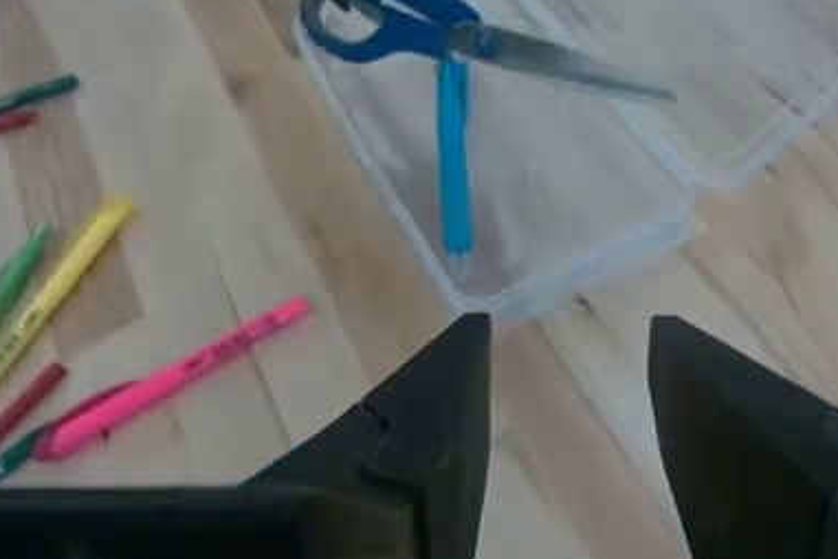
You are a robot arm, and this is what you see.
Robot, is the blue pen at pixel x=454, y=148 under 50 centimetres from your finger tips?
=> Yep
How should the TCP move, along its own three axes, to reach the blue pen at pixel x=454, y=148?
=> Left 3.8 centimetres, then down 4.1 centimetres, then forward 26.9 centimetres
